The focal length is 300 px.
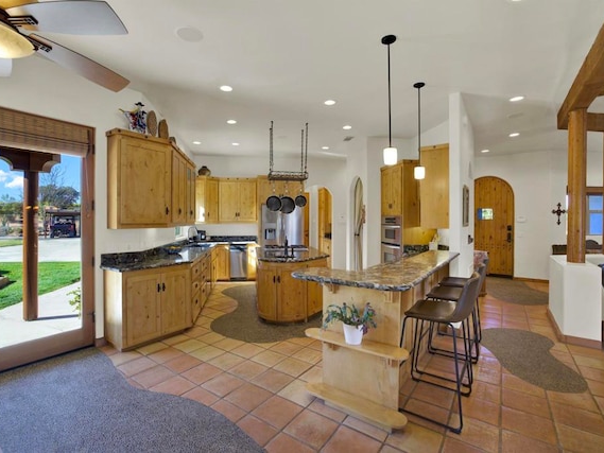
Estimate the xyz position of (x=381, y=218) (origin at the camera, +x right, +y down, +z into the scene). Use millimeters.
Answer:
(1402, -151, 5454)

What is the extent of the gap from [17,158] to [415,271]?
365 cm

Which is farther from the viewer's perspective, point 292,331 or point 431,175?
point 431,175

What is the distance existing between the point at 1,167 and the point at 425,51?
12.7ft

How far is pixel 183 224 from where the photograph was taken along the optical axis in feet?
13.3

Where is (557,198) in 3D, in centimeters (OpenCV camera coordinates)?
(531, -57, 652)

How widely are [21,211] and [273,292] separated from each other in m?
2.66

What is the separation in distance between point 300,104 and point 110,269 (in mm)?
2990

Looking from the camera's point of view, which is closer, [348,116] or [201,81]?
[201,81]

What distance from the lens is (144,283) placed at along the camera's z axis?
10.2ft

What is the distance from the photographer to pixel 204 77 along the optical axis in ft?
10.5

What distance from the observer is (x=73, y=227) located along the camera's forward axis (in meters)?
3.04

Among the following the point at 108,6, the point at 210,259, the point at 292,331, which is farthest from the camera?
the point at 210,259

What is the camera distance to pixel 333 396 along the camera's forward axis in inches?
86.3

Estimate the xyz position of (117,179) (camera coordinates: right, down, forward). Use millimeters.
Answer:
(-1896, -479, 3059)

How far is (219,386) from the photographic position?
2443 mm

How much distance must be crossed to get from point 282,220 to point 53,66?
461cm

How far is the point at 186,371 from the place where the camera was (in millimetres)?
2665

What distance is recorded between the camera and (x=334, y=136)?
5.59 metres

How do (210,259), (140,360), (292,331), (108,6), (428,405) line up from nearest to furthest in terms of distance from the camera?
(108,6), (428,405), (140,360), (292,331), (210,259)

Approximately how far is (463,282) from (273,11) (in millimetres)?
2907

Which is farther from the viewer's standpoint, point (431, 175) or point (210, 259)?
point (210, 259)

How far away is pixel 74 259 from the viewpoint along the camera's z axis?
10.1 feet
